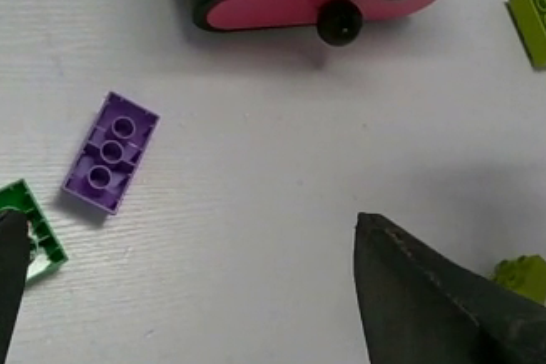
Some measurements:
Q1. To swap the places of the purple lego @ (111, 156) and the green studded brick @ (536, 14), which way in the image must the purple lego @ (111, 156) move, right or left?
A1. Right.

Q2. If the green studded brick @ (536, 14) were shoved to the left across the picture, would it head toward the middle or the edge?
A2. The middle.

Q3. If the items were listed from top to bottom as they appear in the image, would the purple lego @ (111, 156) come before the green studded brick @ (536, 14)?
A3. No.

